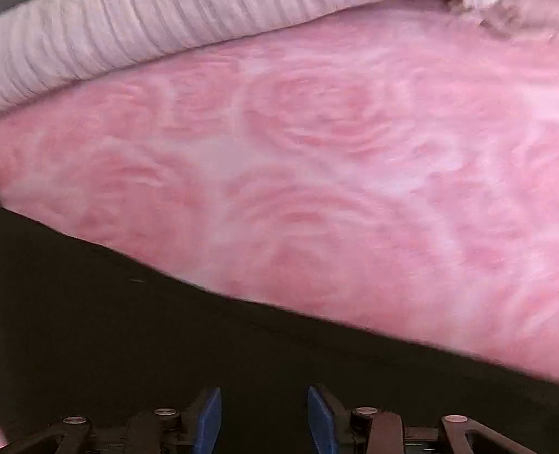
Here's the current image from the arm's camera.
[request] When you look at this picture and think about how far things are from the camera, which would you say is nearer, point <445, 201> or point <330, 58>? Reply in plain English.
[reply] It looks like point <445, 201> is nearer.
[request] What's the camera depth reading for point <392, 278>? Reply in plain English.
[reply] Close to 7.5 inches.
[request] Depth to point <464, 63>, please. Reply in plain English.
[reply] Somewhere near 12.0 inches.
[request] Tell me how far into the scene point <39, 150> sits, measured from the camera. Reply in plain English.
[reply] About 11.9 inches.
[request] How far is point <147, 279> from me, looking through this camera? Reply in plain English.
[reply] Estimated at 8.1 inches.
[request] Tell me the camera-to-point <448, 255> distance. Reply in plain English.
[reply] I'd say 7.7 inches.
